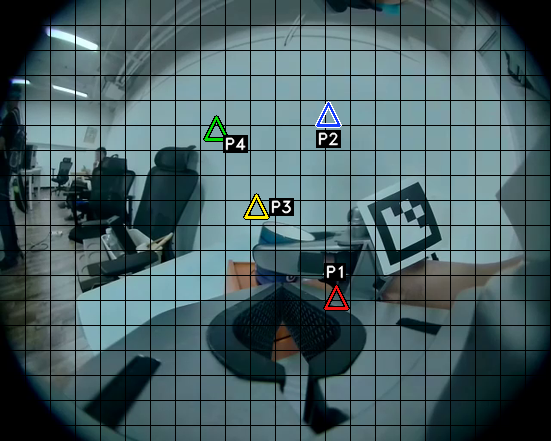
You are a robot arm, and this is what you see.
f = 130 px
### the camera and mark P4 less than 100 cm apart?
Yes

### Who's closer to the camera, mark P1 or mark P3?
Mark P1

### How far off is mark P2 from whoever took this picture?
45.6 cm

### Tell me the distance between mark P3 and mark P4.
52.0 cm

